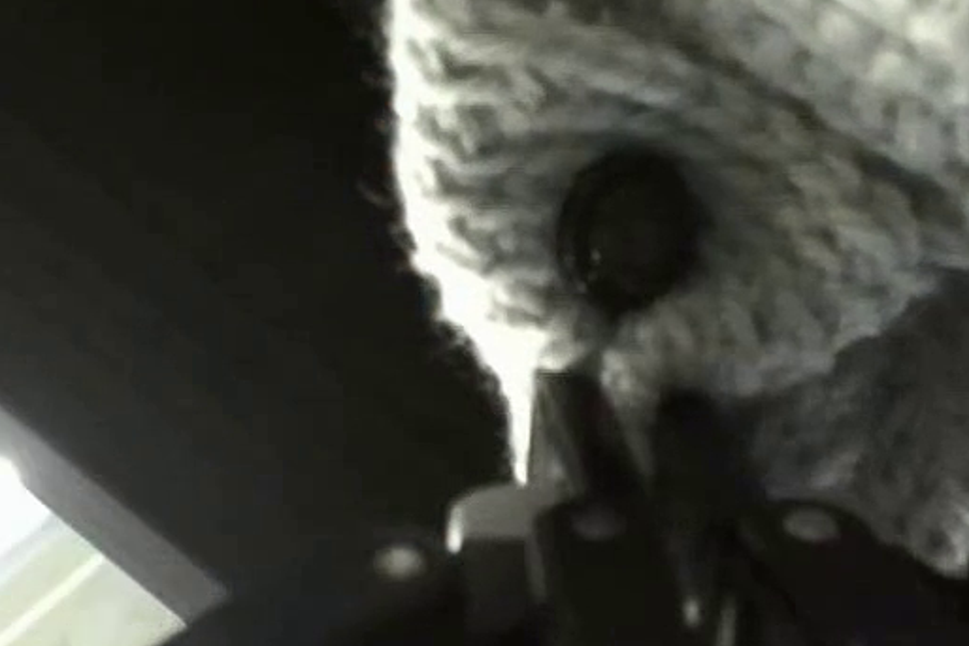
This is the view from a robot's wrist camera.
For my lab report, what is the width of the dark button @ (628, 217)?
Maybe 1.6 cm.
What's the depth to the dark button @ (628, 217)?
Maybe 14.6 cm.
